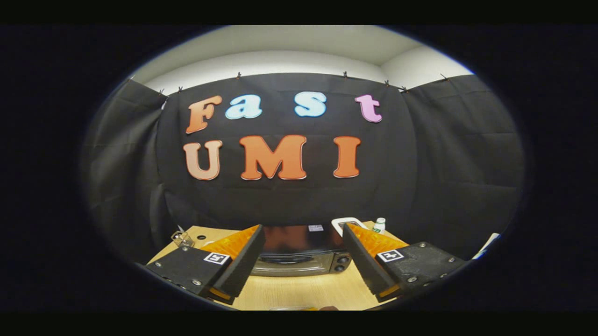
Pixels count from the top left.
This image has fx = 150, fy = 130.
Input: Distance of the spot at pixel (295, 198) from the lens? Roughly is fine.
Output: about 980 mm
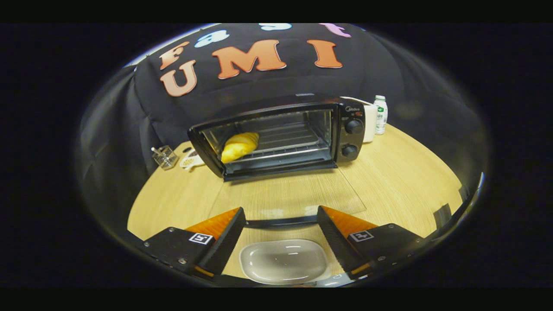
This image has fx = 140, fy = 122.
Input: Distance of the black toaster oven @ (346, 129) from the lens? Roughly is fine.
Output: about 259 mm
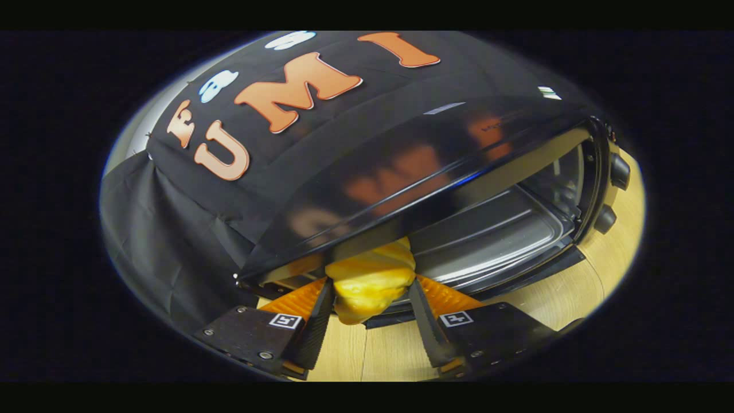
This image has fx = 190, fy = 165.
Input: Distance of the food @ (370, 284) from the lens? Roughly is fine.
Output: about 117 mm
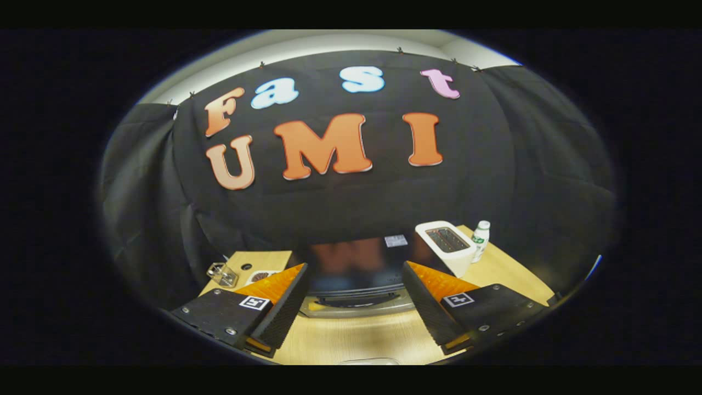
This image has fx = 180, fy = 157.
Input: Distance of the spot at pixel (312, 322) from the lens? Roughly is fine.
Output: about 379 mm
